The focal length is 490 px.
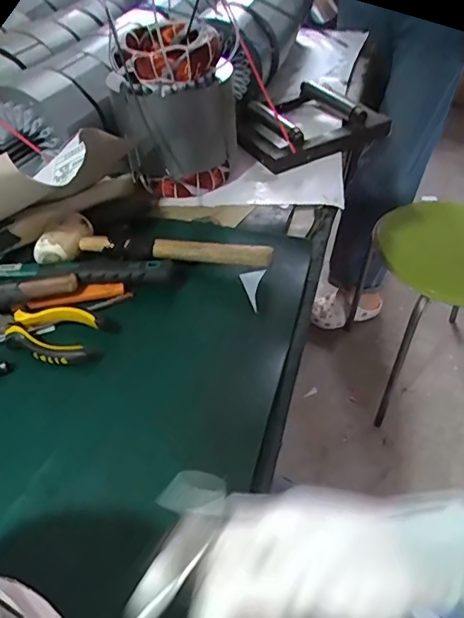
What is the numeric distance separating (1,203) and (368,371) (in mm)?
1221

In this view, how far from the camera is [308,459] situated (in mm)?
1244

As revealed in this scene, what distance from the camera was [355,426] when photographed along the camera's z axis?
132.6 cm

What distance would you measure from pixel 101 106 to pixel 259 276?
0.329m

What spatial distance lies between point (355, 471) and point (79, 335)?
3.157 feet

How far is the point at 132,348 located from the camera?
0.486m

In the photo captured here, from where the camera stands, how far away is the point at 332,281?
1.673m

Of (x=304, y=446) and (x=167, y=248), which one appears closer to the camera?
(x=167, y=248)

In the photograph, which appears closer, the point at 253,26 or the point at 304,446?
the point at 253,26

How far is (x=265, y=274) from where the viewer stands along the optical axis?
53.9 cm

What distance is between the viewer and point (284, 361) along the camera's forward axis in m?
0.475

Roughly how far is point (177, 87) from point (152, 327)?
291mm

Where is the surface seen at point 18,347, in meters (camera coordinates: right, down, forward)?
(-0.204, 0.037, 0.472)

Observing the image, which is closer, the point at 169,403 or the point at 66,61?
the point at 169,403

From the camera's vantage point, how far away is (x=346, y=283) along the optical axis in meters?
1.652

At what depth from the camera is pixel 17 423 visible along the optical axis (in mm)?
426

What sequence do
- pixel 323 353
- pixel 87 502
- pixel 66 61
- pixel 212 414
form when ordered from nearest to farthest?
pixel 87 502 → pixel 212 414 → pixel 66 61 → pixel 323 353

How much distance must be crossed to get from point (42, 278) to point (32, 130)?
21.1 centimetres

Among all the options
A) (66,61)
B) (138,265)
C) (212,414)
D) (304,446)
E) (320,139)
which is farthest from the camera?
(304,446)

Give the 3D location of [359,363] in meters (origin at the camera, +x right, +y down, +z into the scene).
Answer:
(0.390, 0.165, 1.512)

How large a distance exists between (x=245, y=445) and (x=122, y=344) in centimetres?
16.4

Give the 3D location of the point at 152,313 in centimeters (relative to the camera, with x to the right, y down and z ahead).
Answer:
(-8.3, 0.5, 51.5)

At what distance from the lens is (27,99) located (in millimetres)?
580
